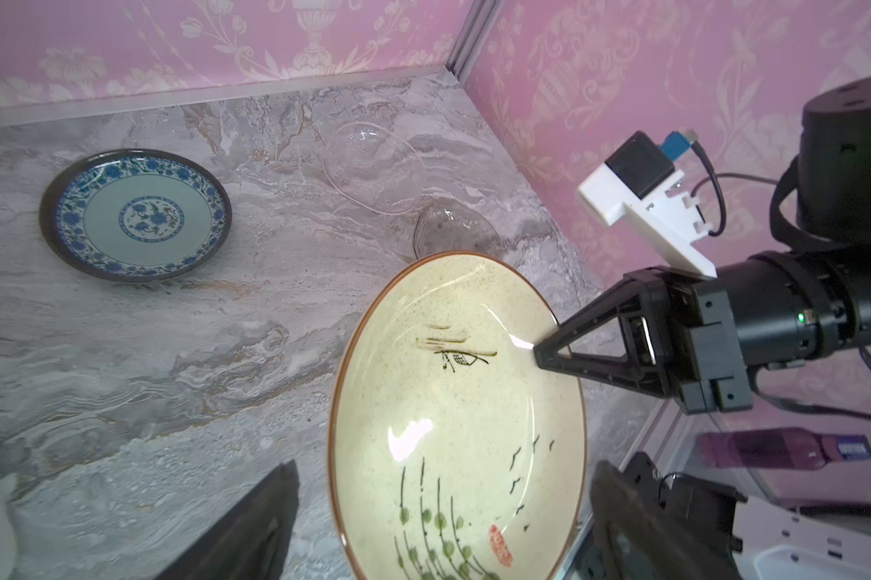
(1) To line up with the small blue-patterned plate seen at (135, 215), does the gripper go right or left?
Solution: left
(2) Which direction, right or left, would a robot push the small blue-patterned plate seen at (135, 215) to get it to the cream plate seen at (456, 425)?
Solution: right
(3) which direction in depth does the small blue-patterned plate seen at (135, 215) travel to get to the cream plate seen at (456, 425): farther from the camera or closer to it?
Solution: closer
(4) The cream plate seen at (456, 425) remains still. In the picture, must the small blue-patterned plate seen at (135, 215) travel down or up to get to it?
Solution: down
